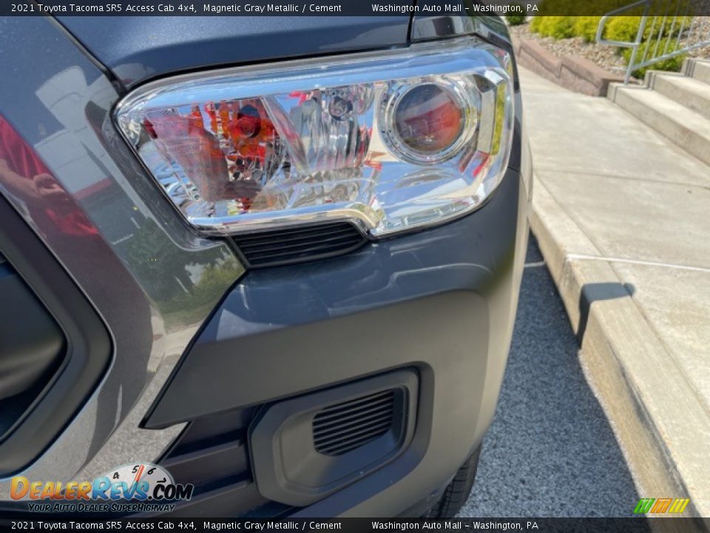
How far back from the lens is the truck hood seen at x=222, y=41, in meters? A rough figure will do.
1.12 m
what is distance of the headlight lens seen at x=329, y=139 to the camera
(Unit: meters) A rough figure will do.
1.17 m
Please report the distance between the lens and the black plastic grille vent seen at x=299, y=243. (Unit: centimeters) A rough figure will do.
120 cm
